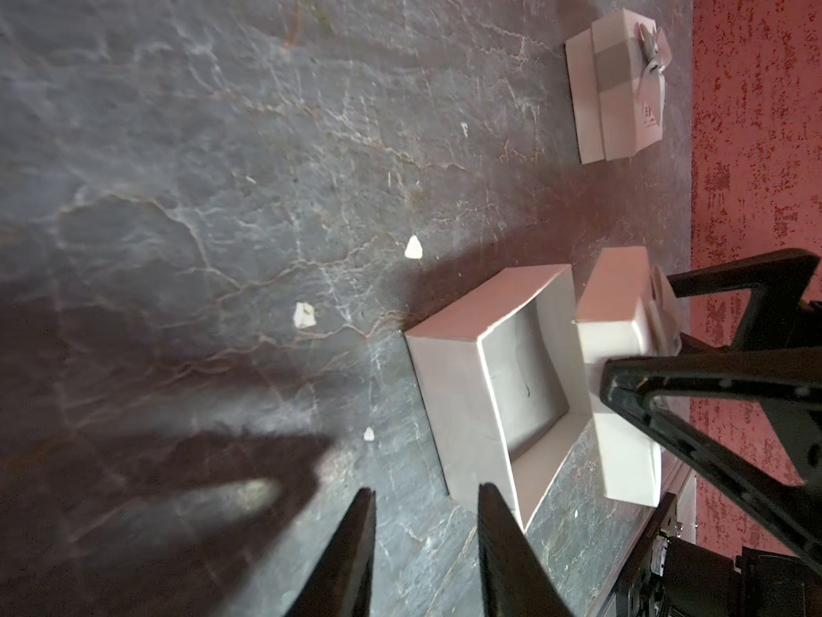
I want to touch the open box at pixel (445,401). How should I move, in my own frame? 0.6cm right, 0.4cm up and 3.4cm forward
